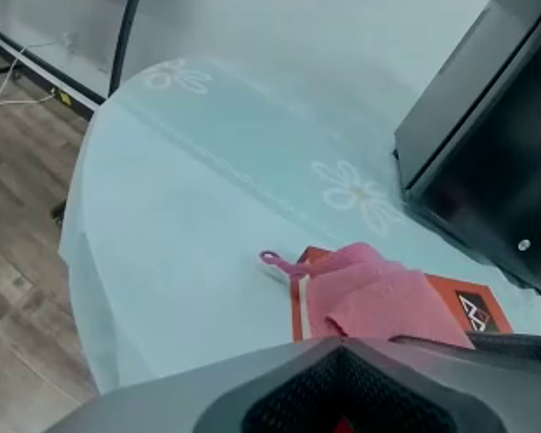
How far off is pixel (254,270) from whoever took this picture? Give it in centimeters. ~20.6 centimeters
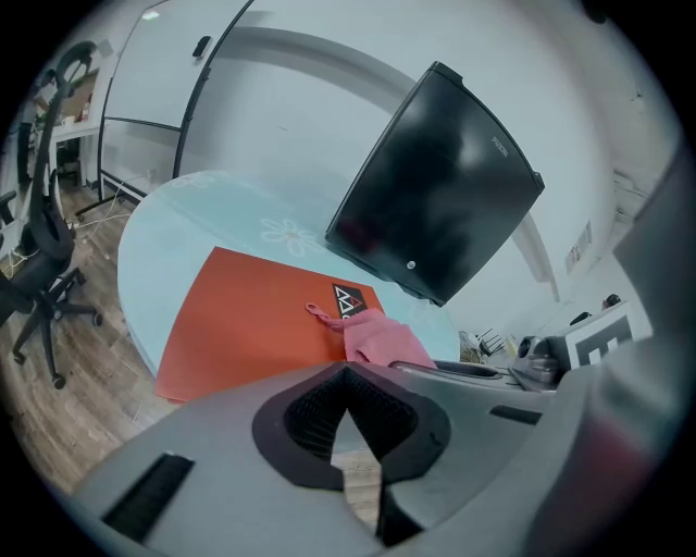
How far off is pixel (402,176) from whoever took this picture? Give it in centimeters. ~28.1 centimeters
